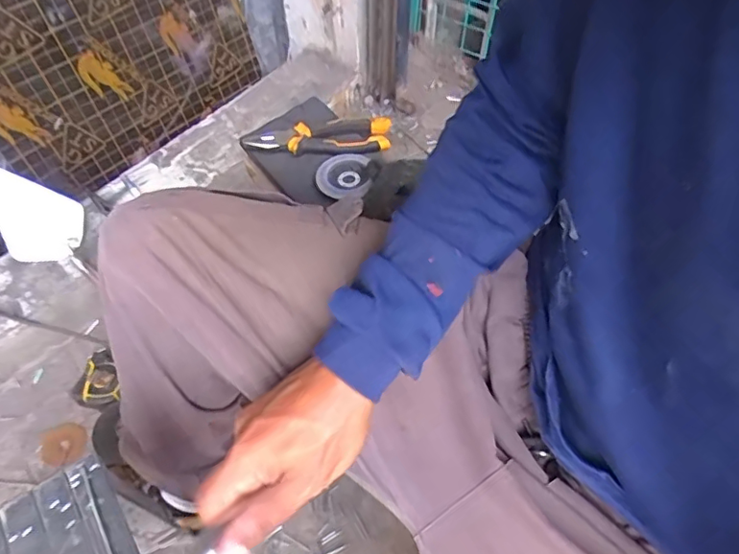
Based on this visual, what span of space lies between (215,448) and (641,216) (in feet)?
1.740

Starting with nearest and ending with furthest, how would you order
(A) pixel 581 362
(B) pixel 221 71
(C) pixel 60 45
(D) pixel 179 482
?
(A) pixel 581 362
(D) pixel 179 482
(C) pixel 60 45
(B) pixel 221 71

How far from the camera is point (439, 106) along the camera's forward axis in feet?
4.020

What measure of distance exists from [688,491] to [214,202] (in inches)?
15.54

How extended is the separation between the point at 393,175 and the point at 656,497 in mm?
450

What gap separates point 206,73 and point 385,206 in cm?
70.5

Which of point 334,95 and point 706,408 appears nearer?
point 706,408

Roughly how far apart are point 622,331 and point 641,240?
6.2cm

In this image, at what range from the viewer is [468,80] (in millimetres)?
1225

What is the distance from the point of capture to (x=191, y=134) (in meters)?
1.060

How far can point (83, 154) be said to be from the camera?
3.288 ft

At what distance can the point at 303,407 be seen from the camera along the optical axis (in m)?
0.330

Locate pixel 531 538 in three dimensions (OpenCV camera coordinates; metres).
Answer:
(0.101, 0.164, 0.342)

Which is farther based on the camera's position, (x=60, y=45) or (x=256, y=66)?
(x=256, y=66)

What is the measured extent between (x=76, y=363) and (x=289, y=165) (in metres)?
0.502

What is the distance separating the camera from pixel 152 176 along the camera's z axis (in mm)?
998

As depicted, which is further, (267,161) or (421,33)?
(421,33)

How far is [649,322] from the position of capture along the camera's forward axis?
288 mm

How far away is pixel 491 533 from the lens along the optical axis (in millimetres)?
350

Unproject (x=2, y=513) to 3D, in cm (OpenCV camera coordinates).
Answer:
(-27.2, 17.6, 40.6)

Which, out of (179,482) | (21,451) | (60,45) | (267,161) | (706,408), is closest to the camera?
(706,408)

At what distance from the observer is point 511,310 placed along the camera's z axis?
43.1 centimetres

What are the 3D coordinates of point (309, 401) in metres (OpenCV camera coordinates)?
(-0.036, 0.075, 0.332)
